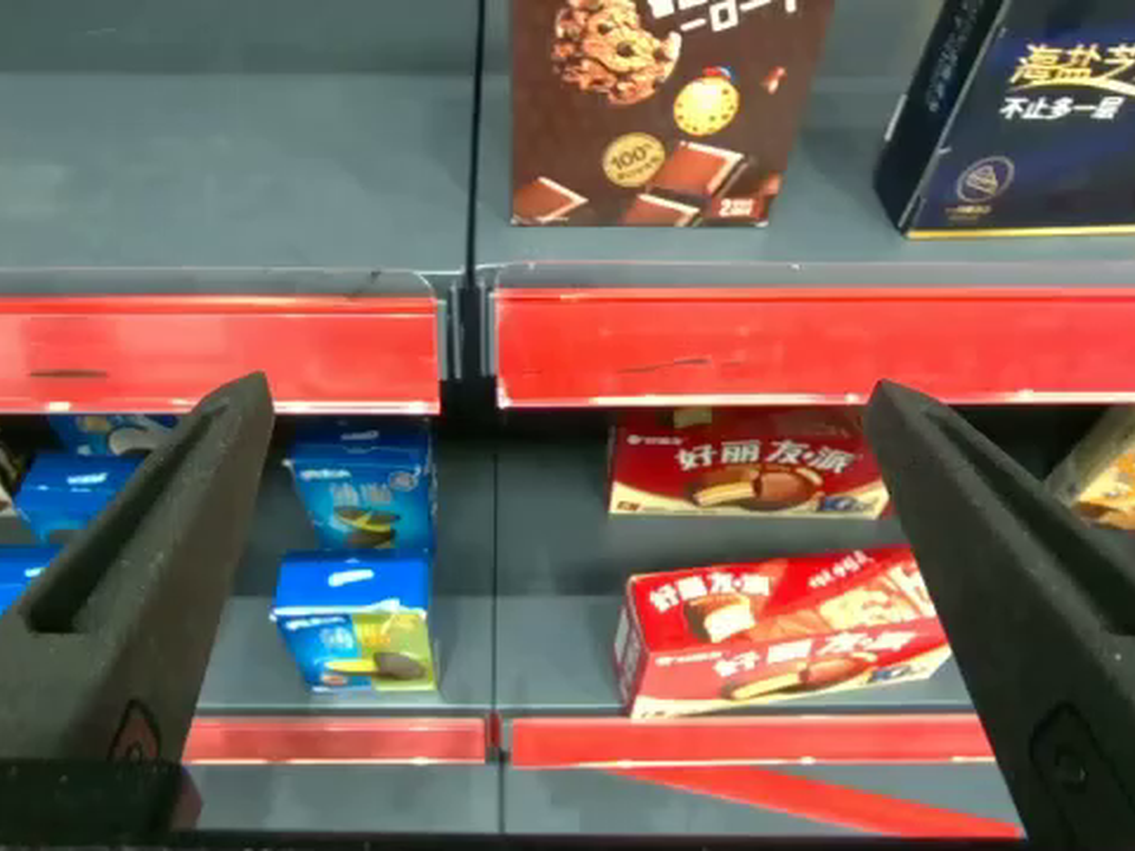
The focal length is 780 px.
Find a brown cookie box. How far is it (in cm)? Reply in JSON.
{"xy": [653, 107], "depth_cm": 23.9}
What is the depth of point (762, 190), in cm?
26.1
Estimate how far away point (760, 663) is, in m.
0.51
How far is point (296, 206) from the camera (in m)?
0.28
